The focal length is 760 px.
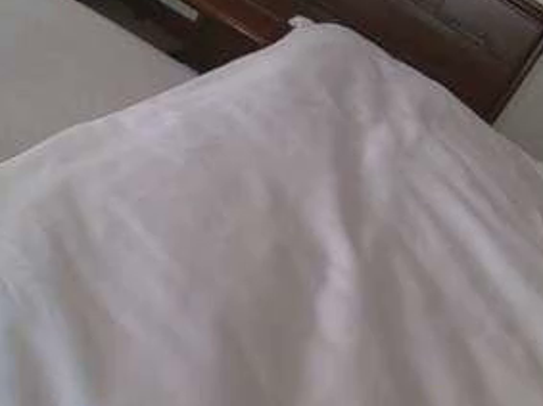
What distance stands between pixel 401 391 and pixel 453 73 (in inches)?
101.15

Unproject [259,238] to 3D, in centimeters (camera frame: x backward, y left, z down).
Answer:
(-44.0, 0.6, 2.1)

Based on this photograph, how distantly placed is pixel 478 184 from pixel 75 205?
54.7cm

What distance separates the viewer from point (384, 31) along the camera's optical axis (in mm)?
2820

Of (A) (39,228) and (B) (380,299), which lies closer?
(A) (39,228)

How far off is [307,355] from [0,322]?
148 millimetres

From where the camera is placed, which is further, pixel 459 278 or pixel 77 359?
pixel 459 278

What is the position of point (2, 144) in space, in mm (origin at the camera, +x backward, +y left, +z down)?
(-778, 269, -57)

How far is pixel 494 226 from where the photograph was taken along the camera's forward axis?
0.717m

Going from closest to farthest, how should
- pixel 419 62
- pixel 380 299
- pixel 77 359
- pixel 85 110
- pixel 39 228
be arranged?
1. pixel 77 359
2. pixel 39 228
3. pixel 380 299
4. pixel 85 110
5. pixel 419 62

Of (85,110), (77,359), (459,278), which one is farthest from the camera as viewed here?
(85,110)

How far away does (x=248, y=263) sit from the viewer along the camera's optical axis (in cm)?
40.3

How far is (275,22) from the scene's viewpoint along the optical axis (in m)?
1.390

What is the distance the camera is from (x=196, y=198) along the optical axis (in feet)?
1.490

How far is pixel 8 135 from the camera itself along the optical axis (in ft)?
2.621

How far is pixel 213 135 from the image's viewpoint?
60.1cm

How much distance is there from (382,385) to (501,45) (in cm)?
258.4

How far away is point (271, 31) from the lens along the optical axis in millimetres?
1385

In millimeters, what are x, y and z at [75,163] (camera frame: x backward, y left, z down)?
(-457, 116, -23)

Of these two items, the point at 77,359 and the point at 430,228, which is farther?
the point at 430,228

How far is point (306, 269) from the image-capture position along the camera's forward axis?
43.6 cm

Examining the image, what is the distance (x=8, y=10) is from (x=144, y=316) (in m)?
0.938
